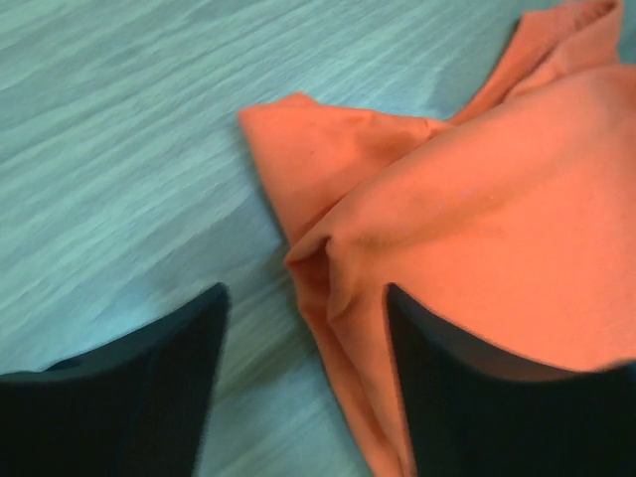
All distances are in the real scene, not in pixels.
straight-line distance the spot at pixel (x=346, y=72) to the spot at pixel (x=552, y=147):
108 mm.
real distance the spot at pixel (x=288, y=135) to the spot at pixel (x=620, y=344):
200 mm.
spatial distance the spot at pixel (x=101, y=287) to the spot at pixel (x=323, y=451):
125 mm.
the spot at pixel (x=270, y=315) depth:
181 mm.
the spot at pixel (x=323, y=451) camera distance:
183 mm.
depth of the spot at pixel (x=288, y=135):
169 mm.
